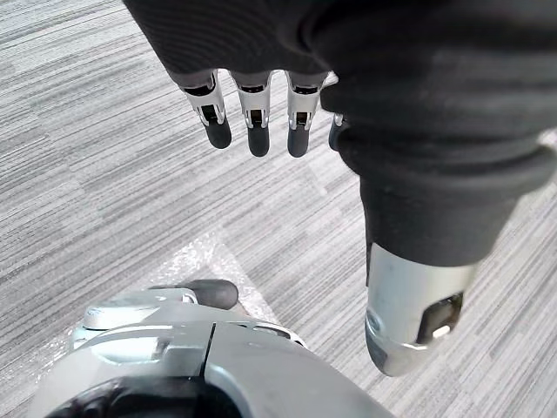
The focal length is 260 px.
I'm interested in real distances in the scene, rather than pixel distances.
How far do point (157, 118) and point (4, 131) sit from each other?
0.934ft

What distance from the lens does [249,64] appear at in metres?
0.09

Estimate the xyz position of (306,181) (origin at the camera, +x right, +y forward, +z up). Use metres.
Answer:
(0.055, 0.669, 0.090)

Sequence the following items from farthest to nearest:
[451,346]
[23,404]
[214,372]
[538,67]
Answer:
1. [451,346]
2. [23,404]
3. [214,372]
4. [538,67]

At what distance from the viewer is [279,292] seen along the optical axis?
1.942 feet

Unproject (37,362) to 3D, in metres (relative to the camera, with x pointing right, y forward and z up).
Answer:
(-0.437, 0.456, -0.258)

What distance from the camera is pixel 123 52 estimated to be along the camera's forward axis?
1.986 feet

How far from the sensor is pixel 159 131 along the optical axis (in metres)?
0.59

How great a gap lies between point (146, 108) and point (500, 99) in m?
0.69

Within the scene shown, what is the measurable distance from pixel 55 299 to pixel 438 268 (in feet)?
2.09

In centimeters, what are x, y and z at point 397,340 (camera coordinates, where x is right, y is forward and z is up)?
(3.4, 8.0, -3.8)

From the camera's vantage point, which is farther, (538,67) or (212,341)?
(212,341)

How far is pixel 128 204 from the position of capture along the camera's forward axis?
21.35 inches

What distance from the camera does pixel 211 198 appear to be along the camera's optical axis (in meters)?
0.59

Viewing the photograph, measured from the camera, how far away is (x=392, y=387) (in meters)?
0.63

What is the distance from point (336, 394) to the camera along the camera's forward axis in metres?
0.07

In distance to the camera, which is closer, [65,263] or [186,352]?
[186,352]

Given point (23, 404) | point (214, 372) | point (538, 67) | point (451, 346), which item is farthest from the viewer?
point (451, 346)

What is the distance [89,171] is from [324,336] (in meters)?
0.62

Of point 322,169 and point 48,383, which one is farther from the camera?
point 322,169

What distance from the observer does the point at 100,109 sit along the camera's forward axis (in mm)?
568

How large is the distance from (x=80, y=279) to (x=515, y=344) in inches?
44.23

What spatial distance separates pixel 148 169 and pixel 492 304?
990 mm
